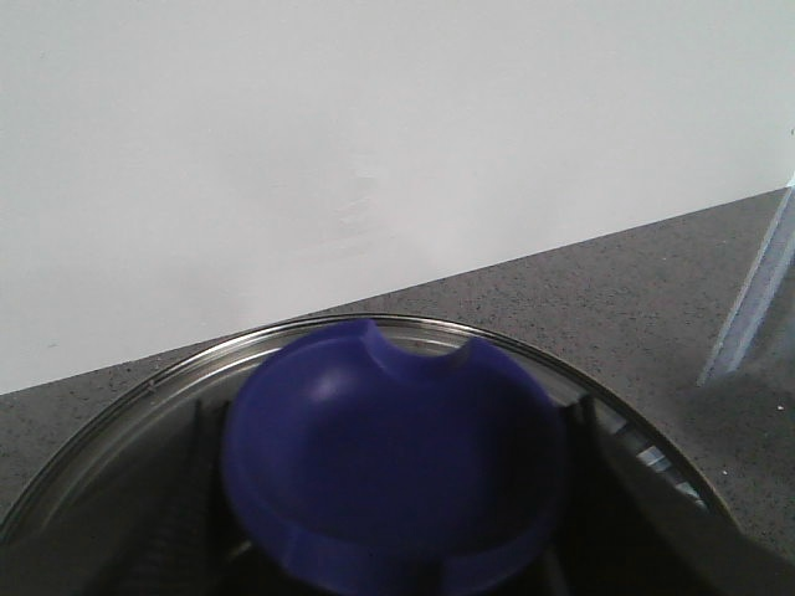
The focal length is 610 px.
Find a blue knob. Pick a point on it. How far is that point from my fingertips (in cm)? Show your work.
Where the fingertips would meet: pixel (396, 447), depth ≈ 11.6 cm
Blue knob: pixel (388, 471), depth ≈ 10.9 cm
Forward = object depth - fingertip depth = 10.9 - 11.6 = -0.7 cm
Right of the fingertips ≈ -0.1 cm
Down from the fingertips ≈ 0.2 cm
Straight-line distance = √(forward² + right² + down²) = √((-0.7)² + (-0.1)² + 0.2²) = 0.7 cm
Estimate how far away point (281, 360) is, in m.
0.116
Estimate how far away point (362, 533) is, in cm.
10.0
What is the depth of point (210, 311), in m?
0.392
